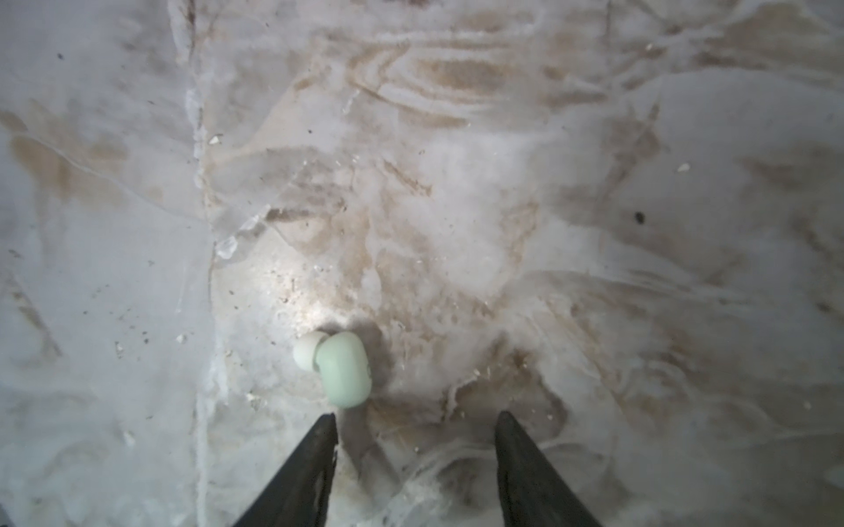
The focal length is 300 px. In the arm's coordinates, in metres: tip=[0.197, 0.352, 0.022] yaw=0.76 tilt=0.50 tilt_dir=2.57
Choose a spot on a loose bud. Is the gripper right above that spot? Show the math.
Loose bud: pixel (343, 370)
Spot straight below the gripper: (414, 420)
Gap right in the image ~ -0.020 m
Gap up in the image ~ 0.020 m
Image right, in the arm's axes = (cos(yaw), sin(yaw)) = (cos(0.76), sin(0.76)) = (0.725, 0.689)
Image up, in the arm's axes = (-sin(yaw), cos(yaw)) = (-0.689, 0.725)
Move = gap right * image right + gap up * image up = -0.020 * (0.725, 0.689) + 0.020 * (-0.689, 0.725) = (-0.028, 0.001) m
Target = tip + move = (0.197, 0.352) + (-0.028, 0.001) = (0.169, 0.353) m
Length of the move = sqrt((-0.028)**2 + 0.001**2) = 0.028 m
Lined up (within 0.02 m)? 0.028 >= 0.02, so no
